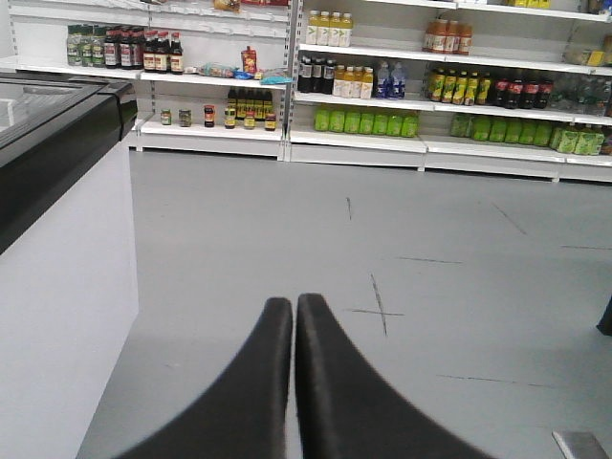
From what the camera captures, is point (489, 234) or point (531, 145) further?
point (531, 145)

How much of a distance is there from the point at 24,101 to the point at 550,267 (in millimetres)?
2078

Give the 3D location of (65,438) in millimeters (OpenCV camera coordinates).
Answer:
(-324, 326, 680)

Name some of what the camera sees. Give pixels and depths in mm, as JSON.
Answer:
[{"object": "white counter", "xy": [56, 286], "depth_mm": 623}]

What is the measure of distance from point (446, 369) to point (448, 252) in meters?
0.773

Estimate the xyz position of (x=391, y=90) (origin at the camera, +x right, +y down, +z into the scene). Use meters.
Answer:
(0.635, -0.776, 3.071)

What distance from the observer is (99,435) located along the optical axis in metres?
1.145

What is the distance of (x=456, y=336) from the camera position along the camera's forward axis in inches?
62.88

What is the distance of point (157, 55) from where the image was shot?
2.907m

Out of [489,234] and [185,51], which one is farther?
[185,51]

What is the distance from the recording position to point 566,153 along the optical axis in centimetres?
318.1

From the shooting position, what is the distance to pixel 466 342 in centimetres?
156.9

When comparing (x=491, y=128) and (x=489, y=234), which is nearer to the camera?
(x=489, y=234)

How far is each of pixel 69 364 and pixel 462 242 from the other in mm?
1913

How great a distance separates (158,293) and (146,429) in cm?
57.8

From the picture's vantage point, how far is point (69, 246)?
657 mm

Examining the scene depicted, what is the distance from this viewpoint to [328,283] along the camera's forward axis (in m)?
1.822

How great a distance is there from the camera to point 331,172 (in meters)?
2.958
